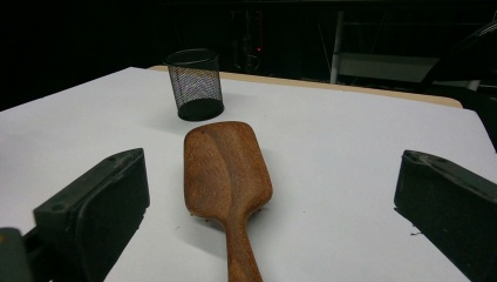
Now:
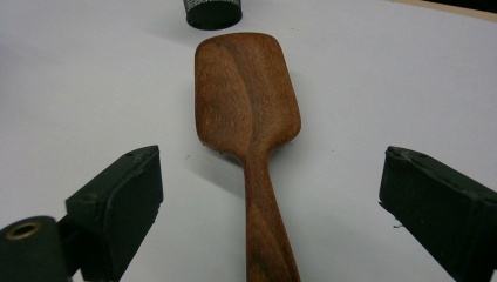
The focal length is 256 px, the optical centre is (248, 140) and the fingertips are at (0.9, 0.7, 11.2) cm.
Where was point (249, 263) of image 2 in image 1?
out of view
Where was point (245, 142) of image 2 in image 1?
[225, 208]
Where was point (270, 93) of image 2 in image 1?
[245, 167]
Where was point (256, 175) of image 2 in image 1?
[235, 235]
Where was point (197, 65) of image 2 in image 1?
[186, 149]
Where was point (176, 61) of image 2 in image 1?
[168, 148]
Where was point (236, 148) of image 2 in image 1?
[218, 213]
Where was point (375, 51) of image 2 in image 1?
[334, 128]
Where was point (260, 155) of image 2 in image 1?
[239, 218]
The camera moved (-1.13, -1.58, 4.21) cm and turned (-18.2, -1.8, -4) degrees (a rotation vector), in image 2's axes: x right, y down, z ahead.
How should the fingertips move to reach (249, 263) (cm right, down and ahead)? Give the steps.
Match in image 1: out of view, so can't triangulate
Depth by eye ≈ 14.1 cm
Right of the camera = (x − centre x) × depth ÷ focal length = (249 − 248) × 14.1 ÷ 256 = 0.1 cm
Down from the camera = (y − centre y) × depth ÷ focal length = (263 − 140) × 14.1 ÷ 256 = 6.8 cm
Offset = (right, down, depth) − fingertips = (0.1, 6.8, 14.1) − (0.9, 0.7, 11.2) = (-0.8, 6.1, 2.9) cm
Would closing now pinch that exact spot? no
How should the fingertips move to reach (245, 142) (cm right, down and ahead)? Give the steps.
Match in image 1: (225, 208)
Lens distortion: small
With the camera's turn undone = (225, 208) rotated by (18.2, 1.8, 4) degrees = (232, 124)
Parallax in y = 124 − 142 = -18 px
Pixels from centre = 124 − 140 = -16 px
Depth = (focal length × move down − pixels from centre × move ahead) ÷ parallax = (256 × (-1.58) − (-16) × 4.21) ÷ (-18) = (-404.48 − (-67.36)) ÷ (-18) = -337.12 ÷ (-18) = 18.7 cm
Right of the camera = (x − centre x) × depth ÷ focal length = (245 − 248) × 18.7 ÷ 256 = -0.2 cm
Down from the camera = (y − centre y) × depth ÷ focal length = (142 − 140) × 18.7 ÷ 256 = 0.1 cm
Offset = (right, down, depth) − fingertips = (-0.2, 0.1, 18.7) − (0.9, 0.7, 11.2) = (-1.1, -0.6, 7.5) cm
Would closing now pinch that exact spot? no
